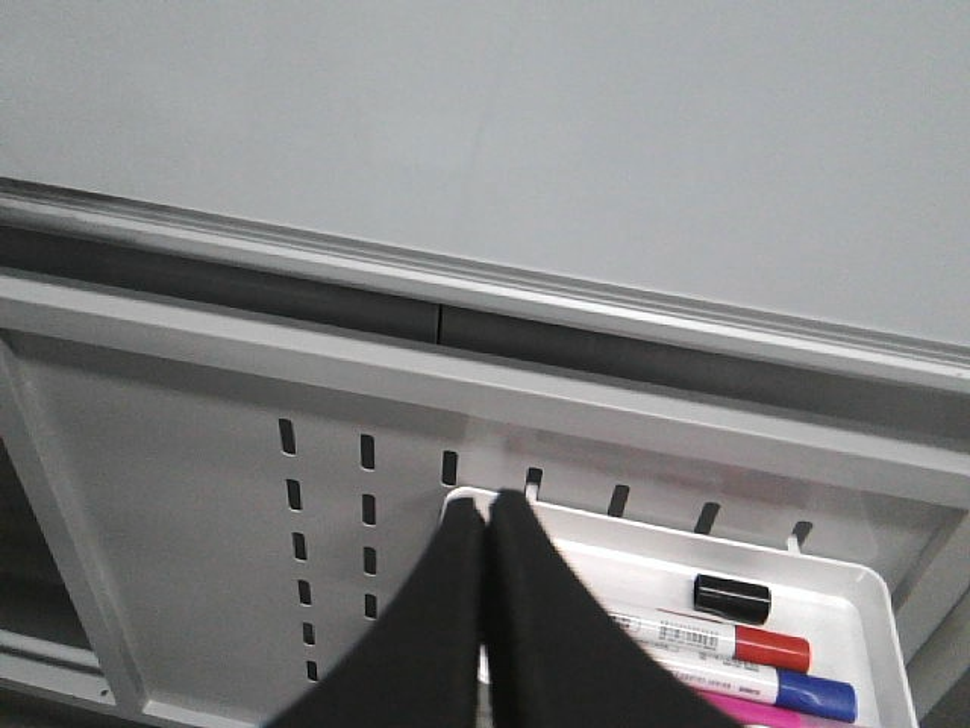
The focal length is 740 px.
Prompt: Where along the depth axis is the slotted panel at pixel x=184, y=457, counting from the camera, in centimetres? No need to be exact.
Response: ~38 centimetres.

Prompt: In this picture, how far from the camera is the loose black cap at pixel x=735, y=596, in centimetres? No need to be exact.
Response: ~34 centimetres.

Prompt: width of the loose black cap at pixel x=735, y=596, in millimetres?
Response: ~17 millimetres.

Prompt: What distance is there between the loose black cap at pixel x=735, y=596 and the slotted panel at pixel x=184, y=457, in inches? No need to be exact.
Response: ~11 inches.

